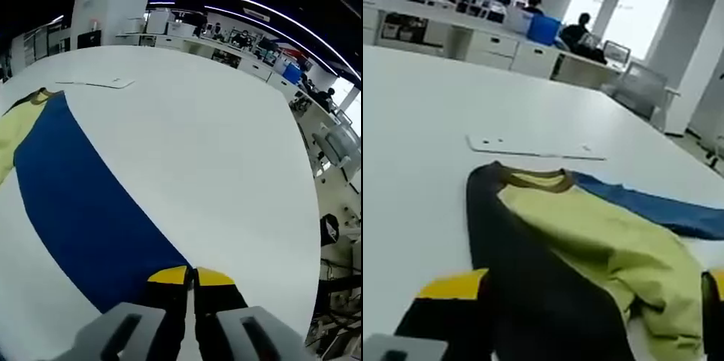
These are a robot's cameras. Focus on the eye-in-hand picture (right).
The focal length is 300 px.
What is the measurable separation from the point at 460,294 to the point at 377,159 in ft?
1.122

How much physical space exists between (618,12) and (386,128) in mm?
6130

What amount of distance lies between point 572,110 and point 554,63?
1907 millimetres

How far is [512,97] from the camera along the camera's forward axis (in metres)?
0.789

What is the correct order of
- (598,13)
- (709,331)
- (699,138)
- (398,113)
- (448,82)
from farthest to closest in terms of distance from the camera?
1. (598,13)
2. (699,138)
3. (448,82)
4. (398,113)
5. (709,331)

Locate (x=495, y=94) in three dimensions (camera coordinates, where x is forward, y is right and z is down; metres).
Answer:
(0.772, -0.131, -0.225)

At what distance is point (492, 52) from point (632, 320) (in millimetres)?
2312

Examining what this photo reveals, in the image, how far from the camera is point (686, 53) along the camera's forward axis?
3724mm

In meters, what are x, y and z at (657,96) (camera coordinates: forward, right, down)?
(2.776, 1.124, -0.831)

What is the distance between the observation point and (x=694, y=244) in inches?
17.44

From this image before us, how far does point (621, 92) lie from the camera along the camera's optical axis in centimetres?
286.1

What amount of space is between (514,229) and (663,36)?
4747 millimetres

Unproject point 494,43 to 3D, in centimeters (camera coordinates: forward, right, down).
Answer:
(218.9, -42.0, -105.4)

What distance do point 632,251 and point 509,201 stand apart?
0.535 ft

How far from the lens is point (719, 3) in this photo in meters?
3.259

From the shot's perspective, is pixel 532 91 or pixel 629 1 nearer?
pixel 532 91

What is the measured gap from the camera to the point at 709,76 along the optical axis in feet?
13.120

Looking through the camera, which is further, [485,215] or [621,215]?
[621,215]

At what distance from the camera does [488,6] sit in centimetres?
501.9

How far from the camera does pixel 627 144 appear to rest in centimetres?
77.5

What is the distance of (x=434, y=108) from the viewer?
1.856 feet

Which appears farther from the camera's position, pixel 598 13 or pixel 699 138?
pixel 598 13

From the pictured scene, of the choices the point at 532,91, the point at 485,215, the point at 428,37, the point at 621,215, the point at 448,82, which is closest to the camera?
the point at 485,215
